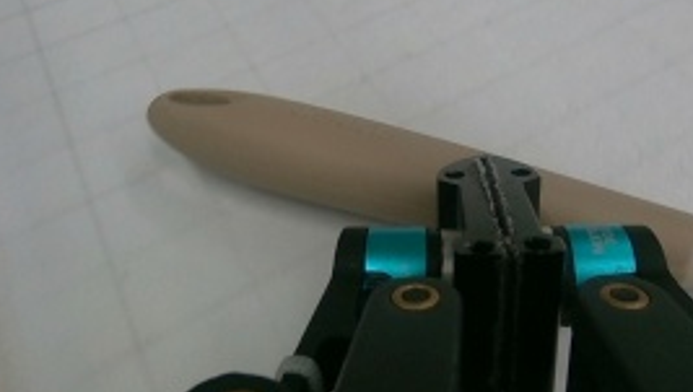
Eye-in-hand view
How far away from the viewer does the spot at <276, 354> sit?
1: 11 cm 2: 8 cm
1: 11 cm
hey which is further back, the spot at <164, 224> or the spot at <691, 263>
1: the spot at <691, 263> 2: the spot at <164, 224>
2: the spot at <164, 224>
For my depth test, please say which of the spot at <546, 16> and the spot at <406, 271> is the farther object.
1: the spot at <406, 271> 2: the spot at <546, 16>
2: the spot at <546, 16>
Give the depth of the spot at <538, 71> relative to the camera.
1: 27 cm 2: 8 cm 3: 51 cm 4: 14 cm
4: 14 cm
